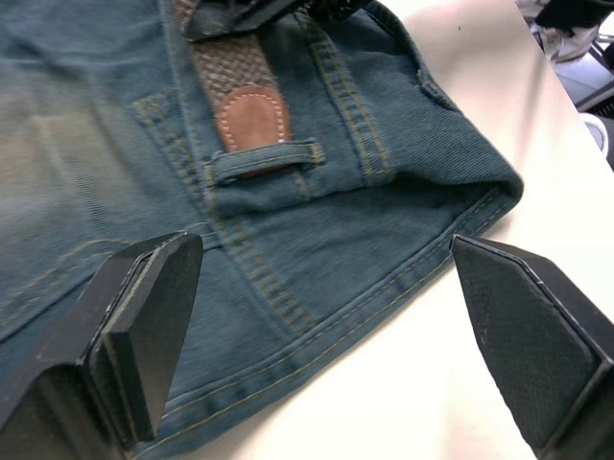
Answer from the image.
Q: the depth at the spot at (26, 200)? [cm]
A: 16.1 cm.
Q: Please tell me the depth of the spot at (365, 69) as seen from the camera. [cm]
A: 18.3 cm.
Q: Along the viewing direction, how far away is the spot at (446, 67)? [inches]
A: 8.3 in.
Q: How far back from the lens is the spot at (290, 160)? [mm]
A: 159 mm.
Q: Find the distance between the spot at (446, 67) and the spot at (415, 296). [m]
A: 0.134 m.
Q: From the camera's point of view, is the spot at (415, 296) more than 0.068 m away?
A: Yes.
